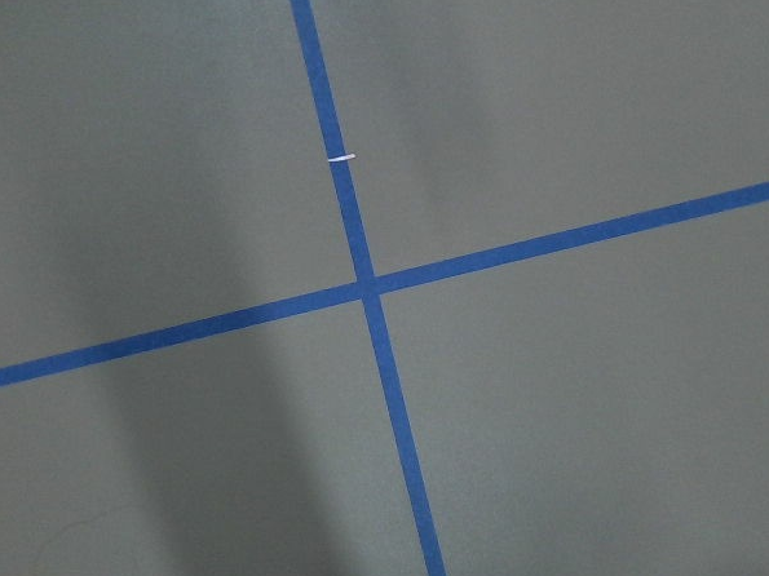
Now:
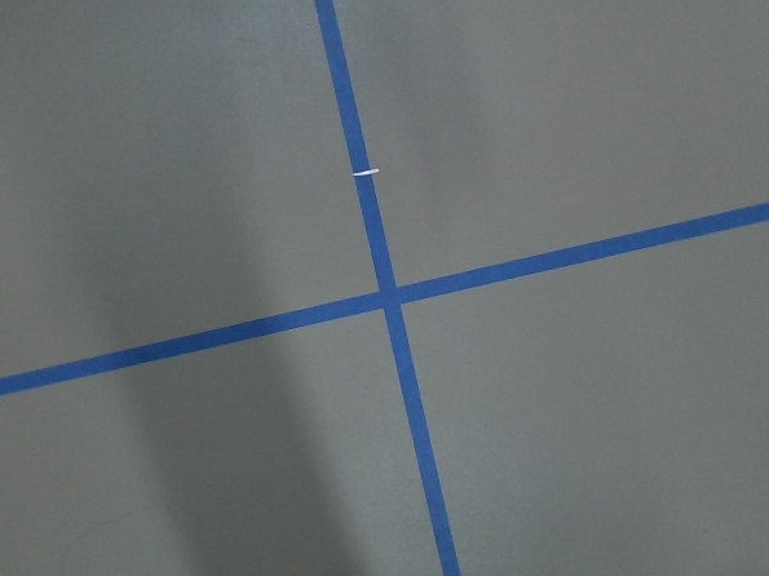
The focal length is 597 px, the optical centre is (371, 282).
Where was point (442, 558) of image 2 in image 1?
[426, 554]
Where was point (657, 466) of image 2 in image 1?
[645, 457]
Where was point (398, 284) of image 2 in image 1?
[377, 274]
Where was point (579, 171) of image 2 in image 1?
[563, 153]
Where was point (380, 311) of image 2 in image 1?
[358, 302]
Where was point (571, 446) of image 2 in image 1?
[558, 437]
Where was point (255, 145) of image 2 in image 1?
[225, 130]
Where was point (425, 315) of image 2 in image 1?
[404, 305]
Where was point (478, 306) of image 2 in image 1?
[460, 295]
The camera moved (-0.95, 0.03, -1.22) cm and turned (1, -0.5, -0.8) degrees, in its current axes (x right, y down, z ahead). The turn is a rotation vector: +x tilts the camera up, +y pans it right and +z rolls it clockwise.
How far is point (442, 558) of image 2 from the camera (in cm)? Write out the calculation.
Same point in image 1: (426, 554)
Lens distortion: small
Corrected for the turn = (426, 554) rotated by (-1, 0.5, 0.8) degrees = (428, 568)
Shift in x = 428 - 442 = -14 px
Pixels from centre = 428 - 371 = 57 px
Depth = (focal length * move right - pixels from centre * move ahead) / shift = (597 * (-0.95) - 57 * (-1.22)) / (-14) = (-567.15 - (-69.54)) / (-14) = -497.61 / (-14) = 35.5 cm
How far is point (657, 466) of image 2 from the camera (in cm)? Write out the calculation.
Same point in image 1: (645, 457)
Lens distortion: small
Corrected for the turn = (645, 457) rotated by (-1, 0.5, 0.8) degrees = (650, 473)
Shift in x = 650 - 657 = -7 px, too small to triangulate
Depth by eye: about 35.2 cm
